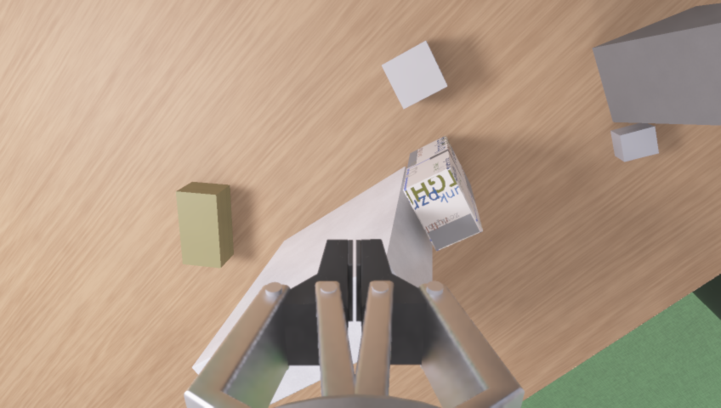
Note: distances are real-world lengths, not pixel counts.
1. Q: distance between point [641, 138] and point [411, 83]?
about 15 cm
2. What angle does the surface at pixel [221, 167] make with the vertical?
about 90 deg
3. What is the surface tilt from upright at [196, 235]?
about 90 deg
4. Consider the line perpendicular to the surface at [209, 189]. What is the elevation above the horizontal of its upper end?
about 0 deg
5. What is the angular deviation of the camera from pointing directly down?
about 21 deg
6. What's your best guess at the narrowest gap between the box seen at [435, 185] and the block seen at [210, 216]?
about 14 cm
